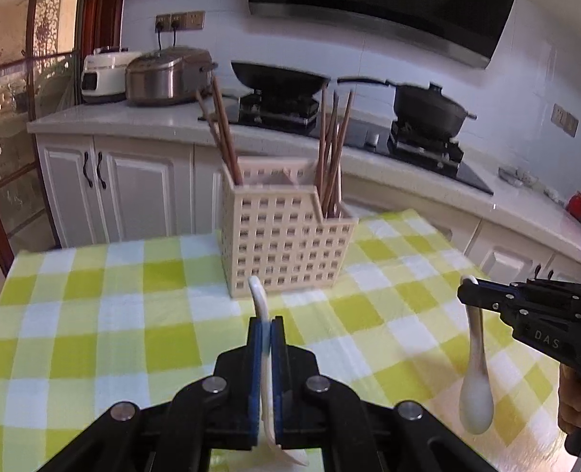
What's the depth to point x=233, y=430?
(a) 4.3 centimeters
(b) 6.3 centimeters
(b) 6.3 centimeters
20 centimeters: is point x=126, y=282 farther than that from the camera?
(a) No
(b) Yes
(b) Yes
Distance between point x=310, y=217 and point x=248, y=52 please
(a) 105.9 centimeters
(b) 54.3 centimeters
(a) 105.9 centimeters
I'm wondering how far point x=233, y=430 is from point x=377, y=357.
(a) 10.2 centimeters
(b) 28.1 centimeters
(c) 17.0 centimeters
(b) 28.1 centimeters
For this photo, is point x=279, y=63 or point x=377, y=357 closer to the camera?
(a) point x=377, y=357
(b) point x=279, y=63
(a) point x=377, y=357
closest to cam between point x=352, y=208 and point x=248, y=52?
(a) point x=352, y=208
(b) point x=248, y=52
(a) point x=352, y=208
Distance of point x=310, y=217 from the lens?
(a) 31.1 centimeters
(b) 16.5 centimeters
(a) 31.1 centimeters
